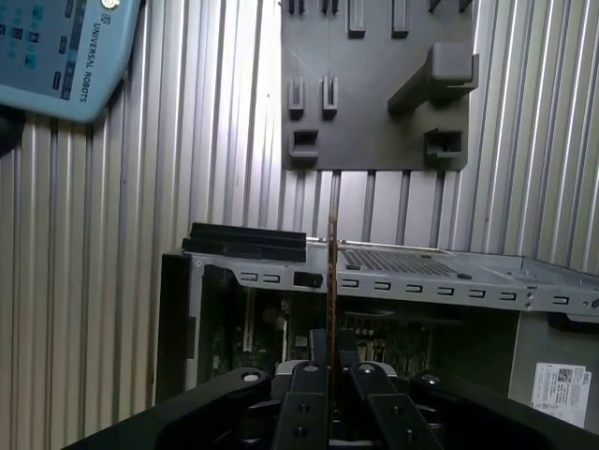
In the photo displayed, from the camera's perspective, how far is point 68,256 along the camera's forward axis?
41.9 centimetres

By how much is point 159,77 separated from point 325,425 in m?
0.413

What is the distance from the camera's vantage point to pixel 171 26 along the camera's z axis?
0.399m

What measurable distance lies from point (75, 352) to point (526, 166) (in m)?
0.561

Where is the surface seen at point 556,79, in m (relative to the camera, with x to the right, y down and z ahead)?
(0.286, -0.167, 0.408)

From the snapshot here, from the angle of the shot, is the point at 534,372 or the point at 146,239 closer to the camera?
the point at 534,372

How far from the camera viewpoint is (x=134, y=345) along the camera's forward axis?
1.404 feet

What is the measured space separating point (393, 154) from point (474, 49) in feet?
0.479

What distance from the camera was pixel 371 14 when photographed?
15.47 inches

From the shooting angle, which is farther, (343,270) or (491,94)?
(491,94)

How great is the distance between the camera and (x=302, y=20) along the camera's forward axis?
0.394 meters

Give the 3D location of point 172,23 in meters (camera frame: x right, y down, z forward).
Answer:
(-0.139, -0.222, 0.398)

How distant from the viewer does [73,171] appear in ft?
1.344

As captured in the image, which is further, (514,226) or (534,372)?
(514,226)

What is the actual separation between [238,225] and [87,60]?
22.5cm

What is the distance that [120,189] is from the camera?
412mm

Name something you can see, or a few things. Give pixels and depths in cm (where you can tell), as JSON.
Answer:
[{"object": "teach pendant", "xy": [56, 48], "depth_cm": 37.1}, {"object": "ram", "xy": [334, 272]}]

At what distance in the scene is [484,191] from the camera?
1.370 ft
